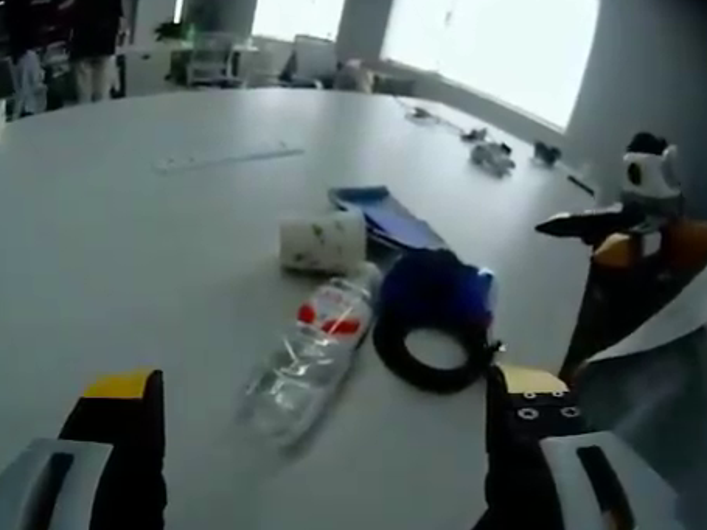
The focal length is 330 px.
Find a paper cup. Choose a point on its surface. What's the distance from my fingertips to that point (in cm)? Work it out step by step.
Where the fingertips would meet: at (308, 359), depth ≈ 12.4 cm
Paper cup: at (323, 243), depth ≈ 31.6 cm
Ahead = object depth - fingertip depth = 31.6 - 12.4 = 19.2 cm
Right of the fingertips ≈ 1.1 cm
Down from the fingertips ≈ -4.0 cm
Straight-line distance = √(ahead² + right² + down²) = √(19.2² + 1.1² + (-4.0)²) = 19.6 cm
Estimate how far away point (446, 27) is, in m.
2.131
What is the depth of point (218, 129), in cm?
68.1
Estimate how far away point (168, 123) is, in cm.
67.9
